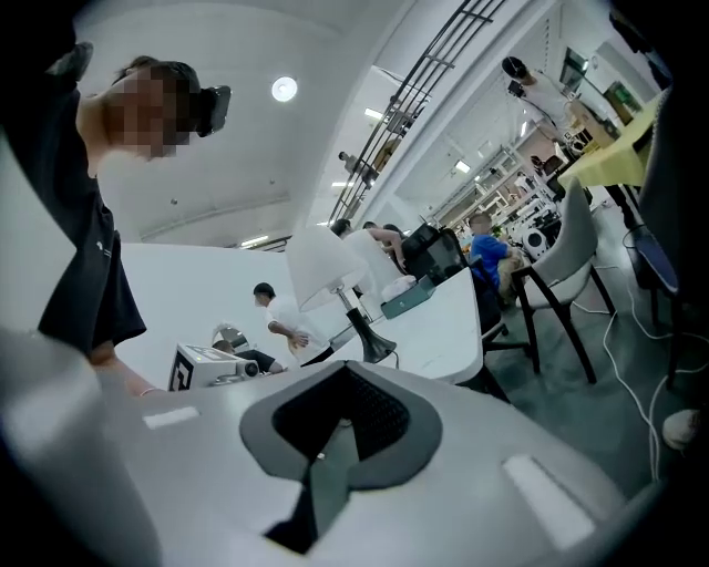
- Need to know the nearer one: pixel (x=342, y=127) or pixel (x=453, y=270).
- pixel (x=453, y=270)
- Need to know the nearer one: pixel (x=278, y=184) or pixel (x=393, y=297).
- pixel (x=393, y=297)
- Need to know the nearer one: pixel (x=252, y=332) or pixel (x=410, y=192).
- pixel (x=252, y=332)
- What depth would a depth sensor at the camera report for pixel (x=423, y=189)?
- 3.29 m
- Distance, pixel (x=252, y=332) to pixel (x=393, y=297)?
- 1.85 m
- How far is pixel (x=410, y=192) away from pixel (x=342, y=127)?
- 2.52 m
